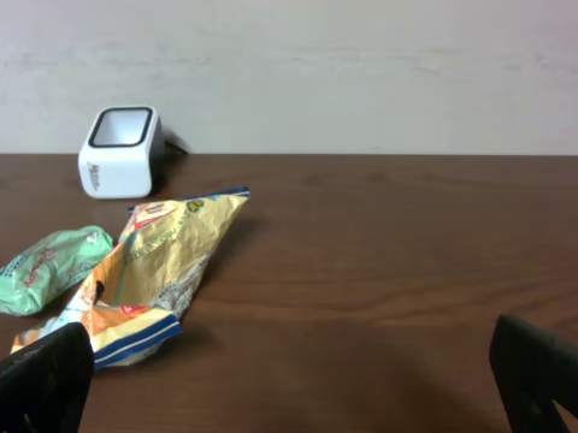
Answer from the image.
For this image, determine the depth of the surface at (18, 296).
A: 18.1cm B: 30.6cm C: 51.8cm
Answer: B
Along the viewing direction, how far away is the surface at (6, 154)?
A: 41.8cm B: 63.4cm
Answer: B
Figure out whether the surface at (502, 77) or the surface at (183, 217) is nearer the camera.
A: the surface at (502, 77) B: the surface at (183, 217)
Answer: B
What distance separates the surface at (199, 104) from the camera?
A: 58.2cm B: 38.8cm
Answer: A
